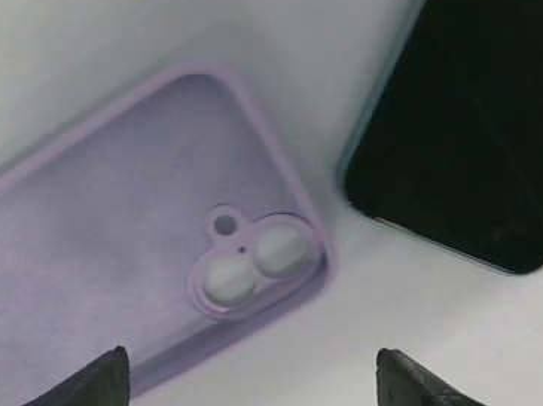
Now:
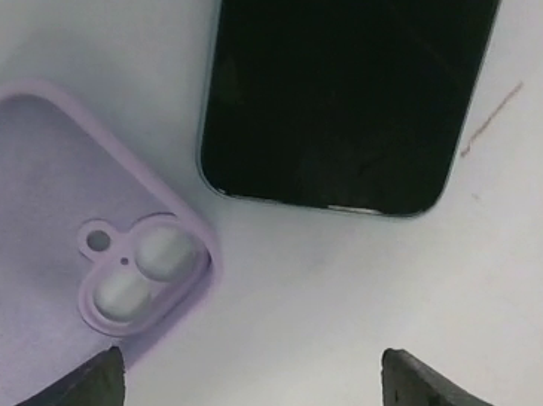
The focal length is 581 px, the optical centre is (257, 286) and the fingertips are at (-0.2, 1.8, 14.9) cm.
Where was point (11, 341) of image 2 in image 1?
[115, 298]
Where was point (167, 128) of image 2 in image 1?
[318, 138]
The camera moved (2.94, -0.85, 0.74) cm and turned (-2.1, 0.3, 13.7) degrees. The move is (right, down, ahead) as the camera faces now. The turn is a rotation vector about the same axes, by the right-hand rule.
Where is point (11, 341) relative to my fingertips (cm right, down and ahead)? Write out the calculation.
Same point in image 1: (115, 298)
Lens distortion: small
Without the rotation = (115, 298) rotated by (2.1, -0.3, -13.7) degrees = (116, 311)
Parallax in x = 116 - 11 = 105 px
Pixels from centre = 116 - 257 = -141 px
Depth = (focal length · move right - pixels from centre · move ahead) / parallax = (581 · 2.94 - (-141) · 0.74) / 105 = (1708.14 - (-104.34)) / 105 = 1812.48 / 105 = 17.3 cm
Right of the camera = (x - centre x) · depth / focal length = (11 - 257) · 17.3 / 581 = -7.3 cm
Down from the camera = (y - centre y) · depth / focal length = (341 - 286) · 17.3 / 581 = 1.6 cm
Offset = (right, down, depth) - fingertips = (-7.3, 1.6, 17.3) - (-0.2, 1.8, 14.9) = (-7.1, -0.2, 2.4) cm
Between the fingers? no
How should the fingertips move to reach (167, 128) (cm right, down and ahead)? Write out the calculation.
Same point in image 1: (318, 138)
Lens distortion: small
Without the rotation = (318, 138) rotated by (2.1, -0.3, -13.7) degrees = (276, 105)
Parallax in x = 276 - 167 = 109 px
Pixels from centre = 276 - 257 = 19 px
Depth = (focal length · move right - pixels from centre · move ahead) / parallax = (581 · 2.94 - 19 · 0.74) / 109 = (1708.14 - 14.06) / 109 = 1694.08 / 109 = 15.5 cm
Right of the camera = (x - centre x) · depth / focal length = (167 - 257) · 15.5 / 581 = -2.4 cm
Down from the camera = (y - centre y) · depth / focal length = (128 - 286) · 15.5 / 581 = -4.2 cm
Offset = (right, down, depth) - fingertips = (-2.4, -4.2, 15.5) - (-0.2, 1.8, 14.9) = (-2.2, -6.0, 0.6) cm
Between the fingers? no
